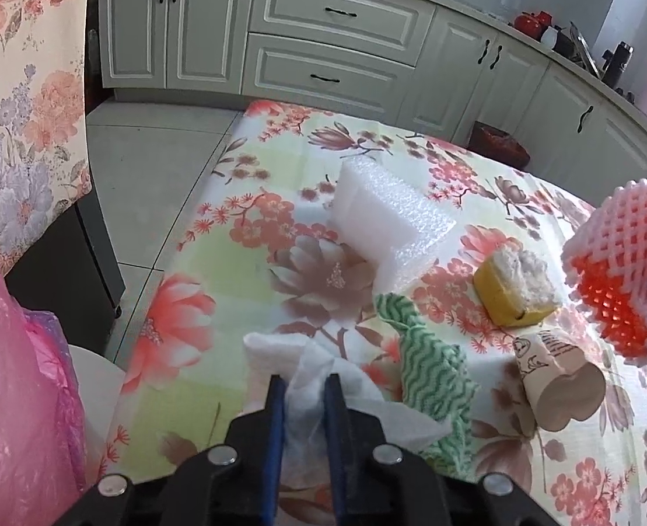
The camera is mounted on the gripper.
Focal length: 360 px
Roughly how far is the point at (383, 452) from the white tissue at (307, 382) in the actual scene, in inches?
Approx. 1.9 inches

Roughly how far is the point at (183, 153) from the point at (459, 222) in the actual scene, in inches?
Approx. 50.3 inches

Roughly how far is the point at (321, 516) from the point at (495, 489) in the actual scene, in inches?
Approx. 4.5 inches

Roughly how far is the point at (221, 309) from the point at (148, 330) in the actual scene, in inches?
Approx. 1.8 inches

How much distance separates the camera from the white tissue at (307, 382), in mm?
Approx. 118 millimetres

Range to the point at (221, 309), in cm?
Approx. 20.2 centimetres

